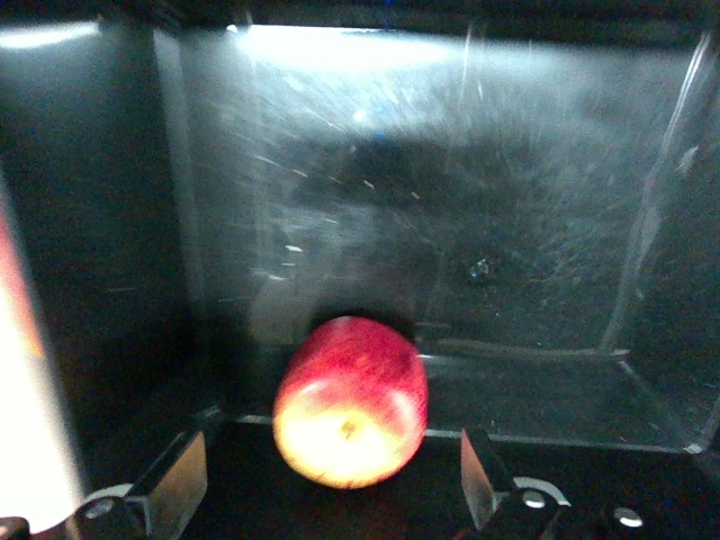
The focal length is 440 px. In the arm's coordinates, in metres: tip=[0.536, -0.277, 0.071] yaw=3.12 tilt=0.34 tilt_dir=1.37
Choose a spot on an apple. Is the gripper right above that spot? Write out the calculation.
Apple: at (351, 402)
Where the gripper would land: (347, 368)
Offset right in the image ≈ 0.003 m
Offset up in the image ≈ -0.011 m
Image right, in the arm's axes = (cos(yaw), sin(yaw)) = (cos(3.12), sin(3.12)) = (-1.000, 0.022)
Image up, in the arm's axes = (-sin(yaw), cos(yaw)) = (-0.022, -1.000)
Move = offset right × image right + offset up × image up = 0.003 × (-1.000, 0.022) + (-0.011) × (-0.022, -1.000) = (-0.003, 0.011) m
New position = tip + move = (0.536, -0.277) + (-0.003, 0.011) = (0.533, -0.266) m
Distance to move = √((-0.003)² + 0.011²) = 0.011 m
Lined up (within 0.02 m)? 0.011 < 0.02, so yes
